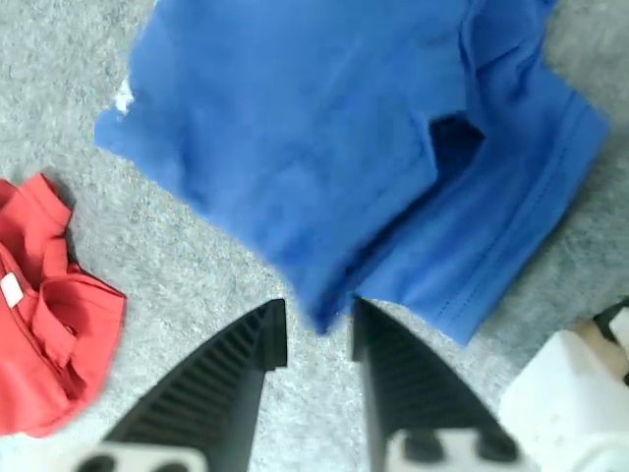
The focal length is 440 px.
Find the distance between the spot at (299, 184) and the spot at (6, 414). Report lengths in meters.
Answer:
0.256 meters
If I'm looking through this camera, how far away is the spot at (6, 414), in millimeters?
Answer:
290 millimeters
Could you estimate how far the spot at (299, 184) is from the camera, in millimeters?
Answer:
199 millimeters
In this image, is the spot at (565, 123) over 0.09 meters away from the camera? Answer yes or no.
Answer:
yes
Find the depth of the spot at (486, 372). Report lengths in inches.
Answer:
7.9 inches
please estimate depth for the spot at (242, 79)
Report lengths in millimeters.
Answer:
202 millimeters
